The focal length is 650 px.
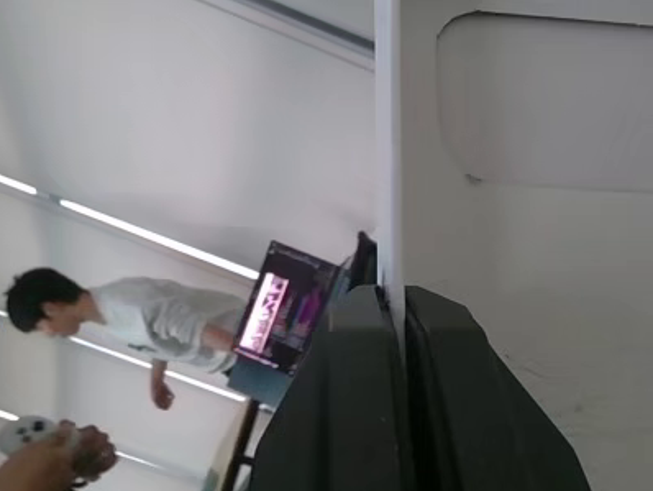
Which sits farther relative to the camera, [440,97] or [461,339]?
[440,97]

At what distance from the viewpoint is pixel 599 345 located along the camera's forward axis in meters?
0.121

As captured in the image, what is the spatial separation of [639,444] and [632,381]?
1.1cm

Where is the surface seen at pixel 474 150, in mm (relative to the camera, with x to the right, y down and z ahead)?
(32, -20, 138)

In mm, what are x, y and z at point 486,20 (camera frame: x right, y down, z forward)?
(38, -54, 154)

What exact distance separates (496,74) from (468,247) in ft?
0.152

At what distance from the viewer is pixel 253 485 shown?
6.4 centimetres

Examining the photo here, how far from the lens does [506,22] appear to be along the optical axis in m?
0.155

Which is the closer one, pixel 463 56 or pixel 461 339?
pixel 461 339

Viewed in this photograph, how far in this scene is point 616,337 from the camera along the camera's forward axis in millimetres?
122

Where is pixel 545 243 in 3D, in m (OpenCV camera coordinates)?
(0.044, 0.000, 0.129)

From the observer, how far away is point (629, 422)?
0.377 ft

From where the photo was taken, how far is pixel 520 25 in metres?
0.155

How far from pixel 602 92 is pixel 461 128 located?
37mm

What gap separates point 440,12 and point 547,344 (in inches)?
3.21

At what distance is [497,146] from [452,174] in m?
0.013

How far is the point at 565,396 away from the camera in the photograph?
115 mm

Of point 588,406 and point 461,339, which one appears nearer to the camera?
point 461,339

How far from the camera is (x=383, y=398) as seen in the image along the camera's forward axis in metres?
0.067

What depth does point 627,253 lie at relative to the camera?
13.1 cm

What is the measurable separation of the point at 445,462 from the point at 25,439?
888mm
